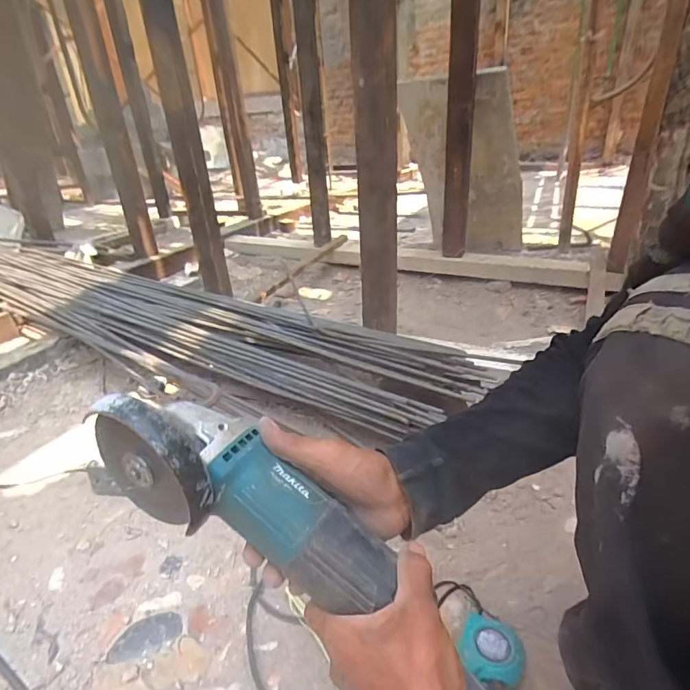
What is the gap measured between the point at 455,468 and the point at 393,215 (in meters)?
0.654

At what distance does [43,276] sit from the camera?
1451 mm

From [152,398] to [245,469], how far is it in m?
0.812

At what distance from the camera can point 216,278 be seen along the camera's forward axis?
128.0 cm

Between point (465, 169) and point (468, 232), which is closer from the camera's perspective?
point (465, 169)

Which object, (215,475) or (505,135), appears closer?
(215,475)

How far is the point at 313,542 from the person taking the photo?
0.996 feet

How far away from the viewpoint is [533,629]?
1.747 ft

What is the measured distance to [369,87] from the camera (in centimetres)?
79.2

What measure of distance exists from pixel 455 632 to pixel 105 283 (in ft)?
4.284

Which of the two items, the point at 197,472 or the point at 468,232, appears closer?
the point at 197,472

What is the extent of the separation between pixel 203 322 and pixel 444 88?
1047 millimetres

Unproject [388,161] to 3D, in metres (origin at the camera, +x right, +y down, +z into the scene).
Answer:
(0.083, -0.350, 0.845)

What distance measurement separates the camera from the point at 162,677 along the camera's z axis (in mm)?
516

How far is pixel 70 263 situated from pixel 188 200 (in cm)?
70.7

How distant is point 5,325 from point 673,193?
1565 mm

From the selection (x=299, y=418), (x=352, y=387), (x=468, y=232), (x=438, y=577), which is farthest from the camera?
(x=468, y=232)

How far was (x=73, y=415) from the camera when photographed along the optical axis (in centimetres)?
101.4

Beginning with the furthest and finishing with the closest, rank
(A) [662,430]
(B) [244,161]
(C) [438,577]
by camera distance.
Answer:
(B) [244,161], (C) [438,577], (A) [662,430]

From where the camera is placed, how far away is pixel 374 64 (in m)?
0.780

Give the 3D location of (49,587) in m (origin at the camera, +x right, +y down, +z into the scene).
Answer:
(-0.424, 0.347, 0.635)

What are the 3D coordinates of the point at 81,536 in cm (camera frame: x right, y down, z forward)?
(-42.4, 30.7, 71.2)

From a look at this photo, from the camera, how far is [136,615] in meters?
0.585
